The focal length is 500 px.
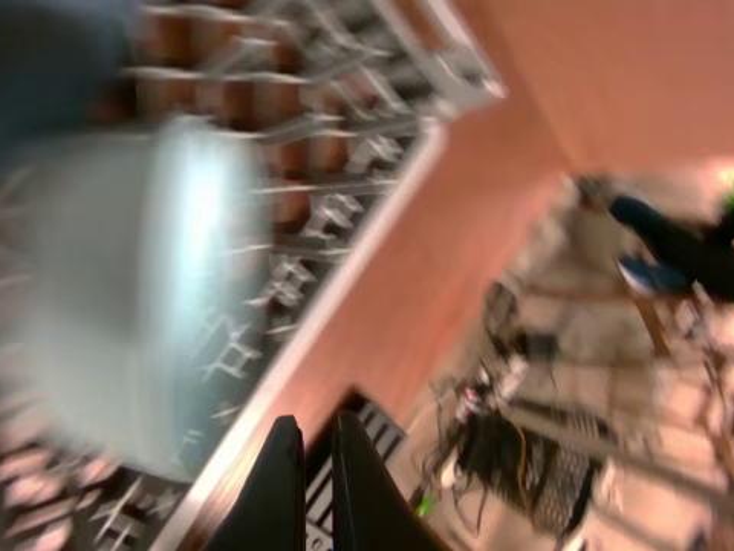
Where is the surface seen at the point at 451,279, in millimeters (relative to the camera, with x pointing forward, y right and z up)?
(477, 79, -4)

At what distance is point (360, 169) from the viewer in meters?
0.383

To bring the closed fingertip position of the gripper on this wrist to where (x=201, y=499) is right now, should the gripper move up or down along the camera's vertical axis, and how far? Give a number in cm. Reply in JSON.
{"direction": "down", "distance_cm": 11.3}

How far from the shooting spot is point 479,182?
48.2 centimetres

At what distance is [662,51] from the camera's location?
1.329 feet

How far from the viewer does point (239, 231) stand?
0.333 metres

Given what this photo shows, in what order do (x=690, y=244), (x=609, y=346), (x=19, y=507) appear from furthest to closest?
(x=609, y=346), (x=690, y=244), (x=19, y=507)

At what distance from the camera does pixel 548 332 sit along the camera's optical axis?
2.180m

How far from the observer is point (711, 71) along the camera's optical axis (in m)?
0.400

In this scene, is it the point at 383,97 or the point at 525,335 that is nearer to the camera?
the point at 383,97

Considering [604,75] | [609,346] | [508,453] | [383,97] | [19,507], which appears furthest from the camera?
[609,346]

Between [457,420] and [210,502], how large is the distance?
1.671 m

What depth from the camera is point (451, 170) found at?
45.9 centimetres

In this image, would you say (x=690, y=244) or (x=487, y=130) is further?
(x=690, y=244)

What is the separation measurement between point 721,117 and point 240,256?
0.401 m

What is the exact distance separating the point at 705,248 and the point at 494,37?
1.465m

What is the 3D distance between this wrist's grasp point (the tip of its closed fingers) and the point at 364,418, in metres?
0.327

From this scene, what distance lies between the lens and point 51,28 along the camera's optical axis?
244 millimetres

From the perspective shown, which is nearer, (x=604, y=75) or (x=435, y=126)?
(x=435, y=126)

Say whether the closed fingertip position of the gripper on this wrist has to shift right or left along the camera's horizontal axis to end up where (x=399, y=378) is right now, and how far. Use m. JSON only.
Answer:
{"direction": "right", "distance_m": 0.037}

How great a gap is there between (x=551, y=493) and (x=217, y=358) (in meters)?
1.932

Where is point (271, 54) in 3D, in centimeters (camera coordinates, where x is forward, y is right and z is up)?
(32.9, -6.5, 14.9)

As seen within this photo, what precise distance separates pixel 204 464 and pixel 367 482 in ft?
0.947

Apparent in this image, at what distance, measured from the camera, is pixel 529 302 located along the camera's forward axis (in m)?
2.100

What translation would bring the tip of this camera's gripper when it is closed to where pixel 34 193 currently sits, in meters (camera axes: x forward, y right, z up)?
(0.159, -0.172, 0.079)

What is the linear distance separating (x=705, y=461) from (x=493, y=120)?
10.950ft

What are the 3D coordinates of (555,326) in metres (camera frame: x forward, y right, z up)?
(2.212, 0.809, -0.221)
